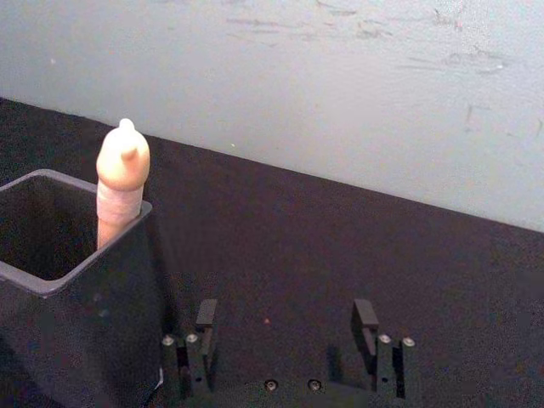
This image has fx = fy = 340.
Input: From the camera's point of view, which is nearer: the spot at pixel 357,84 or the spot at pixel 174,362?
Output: The spot at pixel 174,362 sits closer.
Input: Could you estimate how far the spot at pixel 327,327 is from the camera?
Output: Estimated at 24.4 centimetres.
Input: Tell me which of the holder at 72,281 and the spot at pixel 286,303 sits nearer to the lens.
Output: The nearer one is the holder at 72,281.
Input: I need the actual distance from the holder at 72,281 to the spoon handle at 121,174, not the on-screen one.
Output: About 4.3 centimetres, straight-line.
